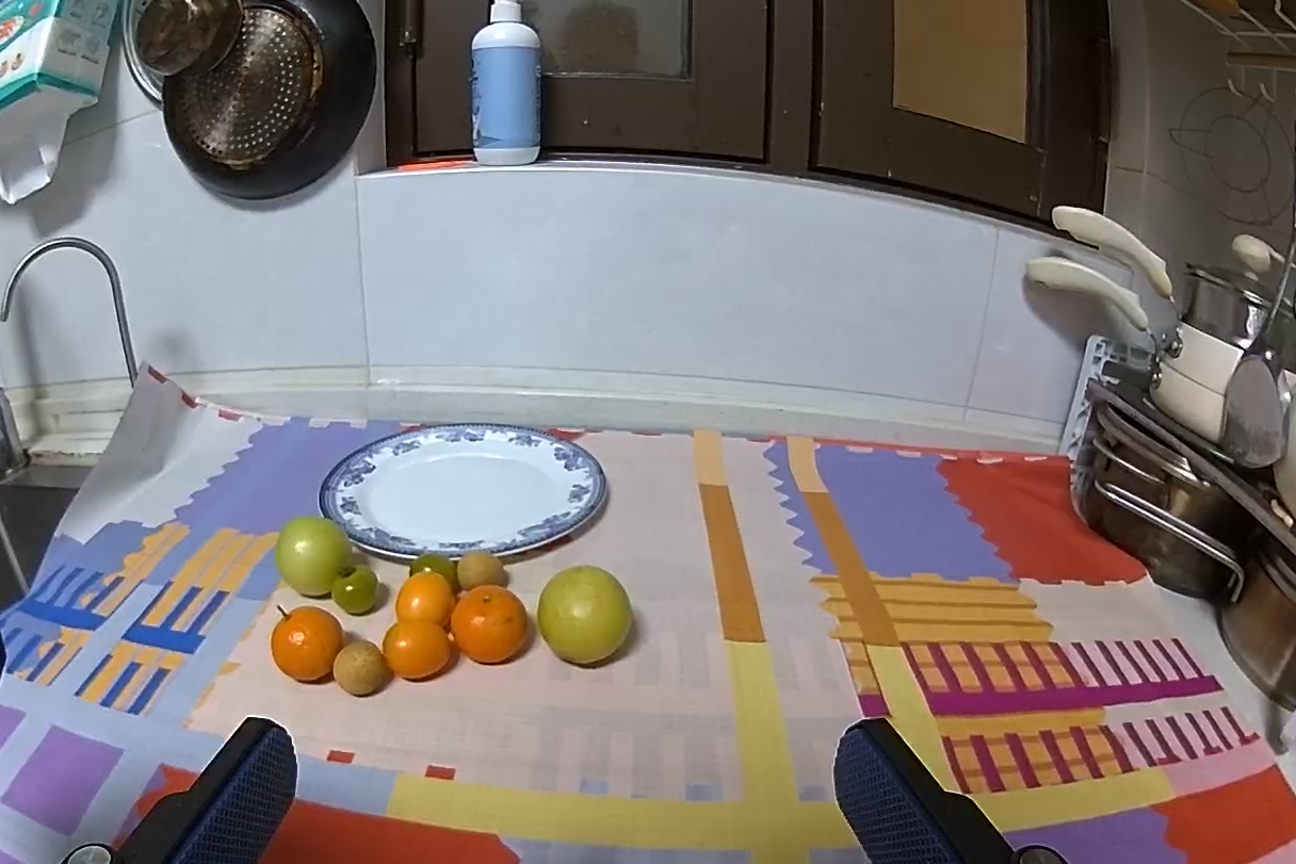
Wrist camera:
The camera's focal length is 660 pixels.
(1) If the hand sits mid-frame, which side of it, left or right, has more room to spare because of the small orange at x=417, y=647?
Solution: right
(2) Does the small tan round fruit at x=357, y=670 lie within pixel columns width / 2 to width?
Solution: no
